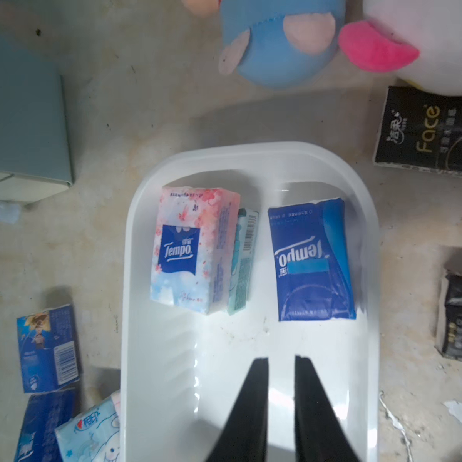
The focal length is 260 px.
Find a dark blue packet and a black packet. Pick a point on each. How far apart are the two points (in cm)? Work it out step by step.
Dark blue packet: at (309, 238), depth: about 16.8 cm
Black packet: at (437, 132), depth: about 15.6 cm
Difference in the image plane: about 9.6 cm
Depth difference = 16.8 - 15.6 = 1.2 cm
Total distance = sqrt(difference in the image plane^2 + depth difference^2) = sqrt(9.6^2 + 1.2^2) = 9.7 cm
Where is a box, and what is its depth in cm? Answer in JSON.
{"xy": [50, 371], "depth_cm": 25.1}
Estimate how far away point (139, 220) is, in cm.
17.9
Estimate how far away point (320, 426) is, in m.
0.063
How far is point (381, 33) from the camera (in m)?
0.133
